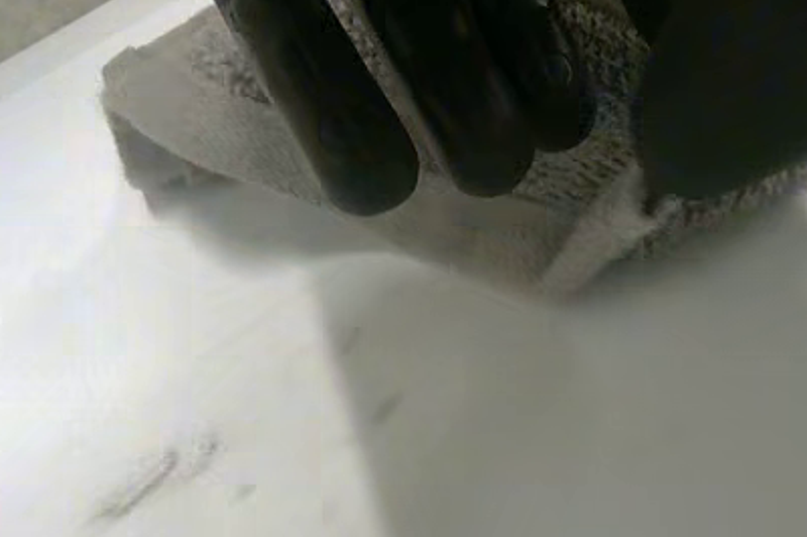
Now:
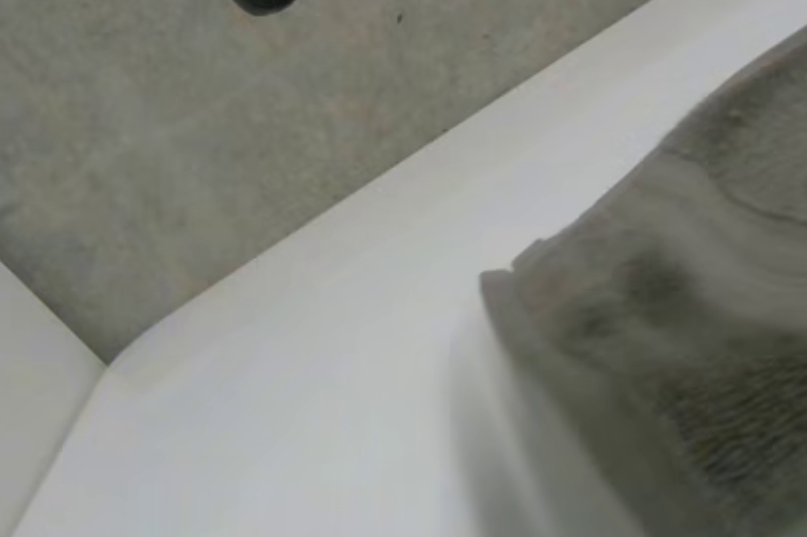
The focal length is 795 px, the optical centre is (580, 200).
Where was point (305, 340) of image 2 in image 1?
[51, 110]
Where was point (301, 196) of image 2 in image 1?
out of view
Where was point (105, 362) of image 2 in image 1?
out of view
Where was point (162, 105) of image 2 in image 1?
out of view
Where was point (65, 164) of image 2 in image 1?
out of view
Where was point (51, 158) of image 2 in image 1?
out of view
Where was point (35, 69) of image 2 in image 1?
out of view
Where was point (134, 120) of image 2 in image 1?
out of view
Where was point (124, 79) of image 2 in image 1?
out of view
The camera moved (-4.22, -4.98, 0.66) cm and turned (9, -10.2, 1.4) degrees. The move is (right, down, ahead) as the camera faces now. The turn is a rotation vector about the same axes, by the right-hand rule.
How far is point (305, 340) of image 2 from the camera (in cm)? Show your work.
Match in image 1: (51, 110)
Lens distortion: small
Without the rotation = (51, 110) rotated by (-9, 10.2, -1.4) degrees = (237, 248)
Parallax in y = 248 - 340 = -92 px
Pixels from centre = 248 - 200 = 48 px
Depth = (focal length * move down - pixels from centre * move ahead) / parallax = (795 * (-4.98) - 48 * 0.66) / (-92) = (-3959.1 - 31.68) / (-92) = -3990.78 / (-92) = 43.4 cm
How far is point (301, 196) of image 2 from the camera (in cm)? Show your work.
Match in image 1: out of view, so can't triangulate
Depth by eye ~ 65.9 cm
